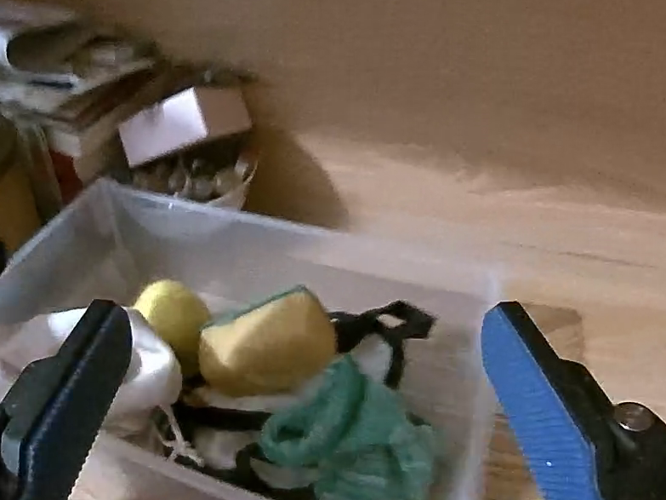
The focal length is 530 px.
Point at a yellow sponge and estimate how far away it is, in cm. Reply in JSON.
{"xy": [277, 342], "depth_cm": 22.3}
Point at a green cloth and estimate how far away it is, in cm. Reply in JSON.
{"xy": [372, 458], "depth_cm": 18.3}
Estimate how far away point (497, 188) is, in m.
0.36
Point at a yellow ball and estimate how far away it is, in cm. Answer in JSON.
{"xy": [169, 304], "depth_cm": 27.8}
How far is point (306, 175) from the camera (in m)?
0.41
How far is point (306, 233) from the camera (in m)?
0.28
